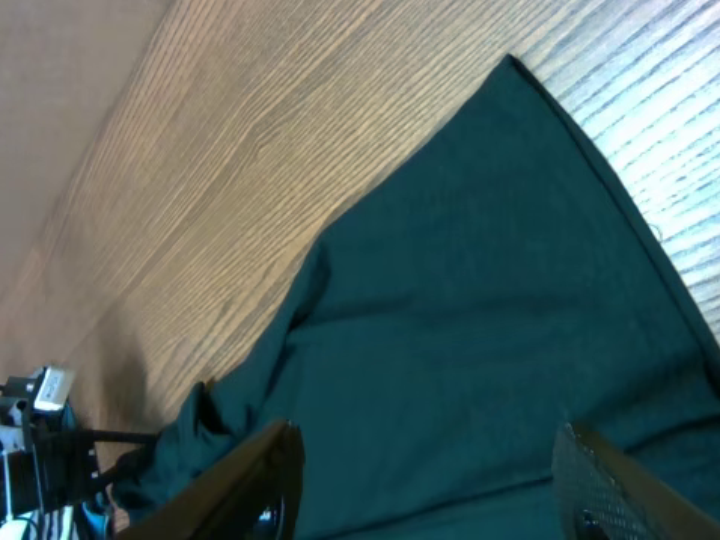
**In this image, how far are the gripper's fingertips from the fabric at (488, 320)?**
About 210 millimetres straight-line.

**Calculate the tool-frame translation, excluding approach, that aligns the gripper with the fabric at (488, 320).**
You'd move 37 millimetres right and 84 millimetres down.

